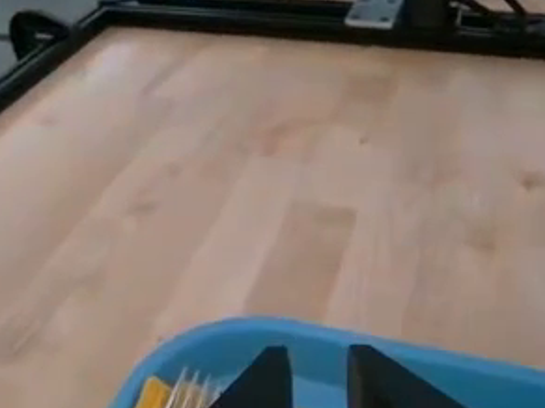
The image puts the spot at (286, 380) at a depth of 3 in.
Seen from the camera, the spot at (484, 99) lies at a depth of 22 in.
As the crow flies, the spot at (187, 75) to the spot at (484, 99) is 11 in.
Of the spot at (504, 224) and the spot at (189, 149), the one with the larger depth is the spot at (189, 149).
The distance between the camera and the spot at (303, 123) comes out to 21 in.
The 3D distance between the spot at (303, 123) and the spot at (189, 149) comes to 4 in.
